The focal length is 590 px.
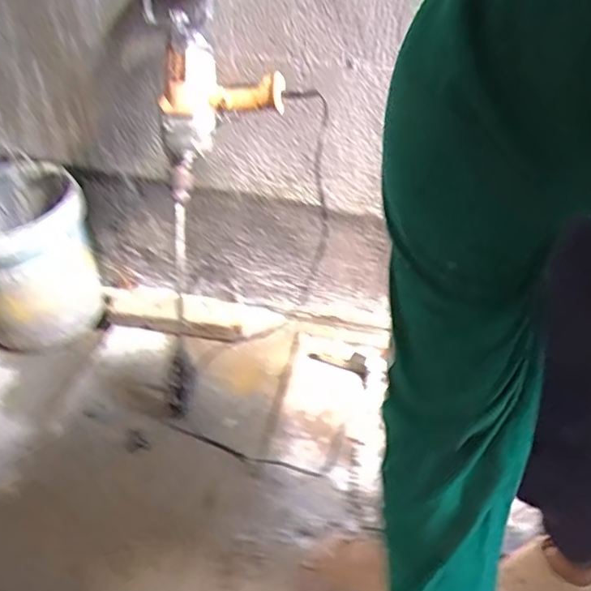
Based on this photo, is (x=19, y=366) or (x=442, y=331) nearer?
(x=442, y=331)

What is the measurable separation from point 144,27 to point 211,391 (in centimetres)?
75.4

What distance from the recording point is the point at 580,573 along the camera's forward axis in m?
0.825

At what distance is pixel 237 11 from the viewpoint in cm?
109.6

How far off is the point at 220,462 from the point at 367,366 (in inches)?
14.92

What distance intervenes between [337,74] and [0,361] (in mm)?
915

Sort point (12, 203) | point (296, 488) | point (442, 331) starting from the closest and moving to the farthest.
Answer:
1. point (442, 331)
2. point (296, 488)
3. point (12, 203)

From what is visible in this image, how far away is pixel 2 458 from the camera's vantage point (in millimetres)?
1075

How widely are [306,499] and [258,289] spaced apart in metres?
0.549

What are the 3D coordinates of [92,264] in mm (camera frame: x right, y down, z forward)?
(-498, -76, 1426)

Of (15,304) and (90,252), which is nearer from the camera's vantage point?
(15,304)

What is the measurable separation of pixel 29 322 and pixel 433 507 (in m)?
1.122

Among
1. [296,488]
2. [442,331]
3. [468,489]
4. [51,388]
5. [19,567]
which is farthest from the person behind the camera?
[51,388]

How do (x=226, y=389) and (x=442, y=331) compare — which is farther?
(x=226, y=389)

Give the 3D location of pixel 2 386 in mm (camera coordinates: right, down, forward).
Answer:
(-601, 187, 1191)

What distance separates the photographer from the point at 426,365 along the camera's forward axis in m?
0.374

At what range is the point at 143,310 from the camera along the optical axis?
138.6cm

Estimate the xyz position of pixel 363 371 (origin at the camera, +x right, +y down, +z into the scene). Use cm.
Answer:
(14.4, 16.2, 125.2)

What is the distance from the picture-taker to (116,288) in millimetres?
1463

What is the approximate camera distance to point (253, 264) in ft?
4.505

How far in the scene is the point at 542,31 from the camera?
21.9cm

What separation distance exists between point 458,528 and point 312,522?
607 millimetres

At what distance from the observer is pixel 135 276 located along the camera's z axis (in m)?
1.444
